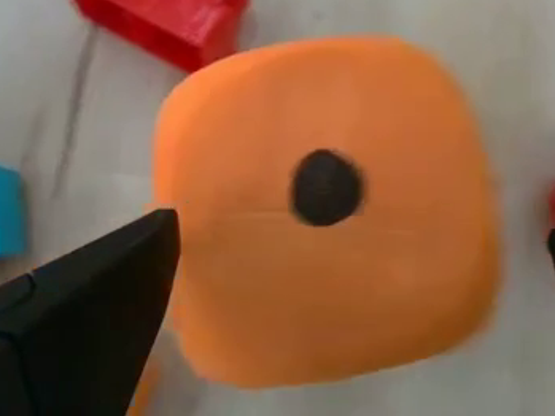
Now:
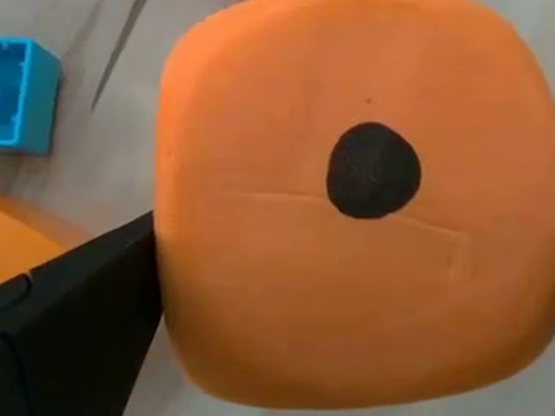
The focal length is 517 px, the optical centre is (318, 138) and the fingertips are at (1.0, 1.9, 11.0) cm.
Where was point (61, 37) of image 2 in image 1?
[13, 151]
